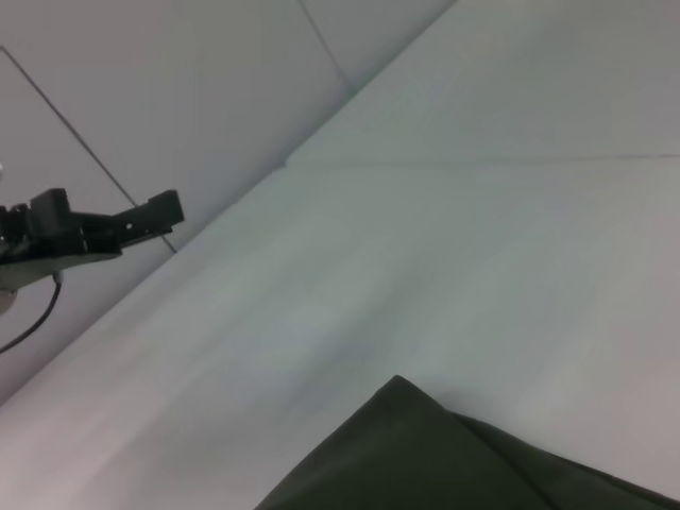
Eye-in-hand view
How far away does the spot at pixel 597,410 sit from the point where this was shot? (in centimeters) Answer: 33.1
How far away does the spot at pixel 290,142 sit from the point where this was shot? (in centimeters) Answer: 100.2
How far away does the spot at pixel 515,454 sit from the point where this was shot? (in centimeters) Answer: 32.7
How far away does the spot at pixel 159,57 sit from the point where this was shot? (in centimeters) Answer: 87.8
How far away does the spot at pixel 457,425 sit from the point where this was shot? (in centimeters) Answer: 35.1
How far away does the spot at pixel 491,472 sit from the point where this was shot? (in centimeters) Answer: 31.4
